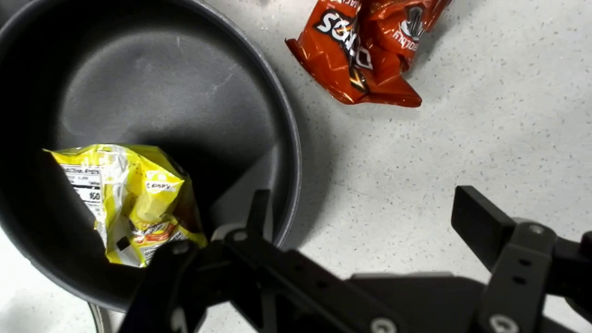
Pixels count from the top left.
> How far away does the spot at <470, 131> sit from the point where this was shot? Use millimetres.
301 millimetres
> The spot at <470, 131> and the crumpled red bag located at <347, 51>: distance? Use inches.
5.4 inches
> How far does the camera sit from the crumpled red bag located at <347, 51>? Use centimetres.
26.0 centimetres
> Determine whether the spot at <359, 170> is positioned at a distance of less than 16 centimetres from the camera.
nope
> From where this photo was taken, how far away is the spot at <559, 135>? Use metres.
0.295 metres
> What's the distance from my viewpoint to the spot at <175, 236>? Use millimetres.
308 millimetres
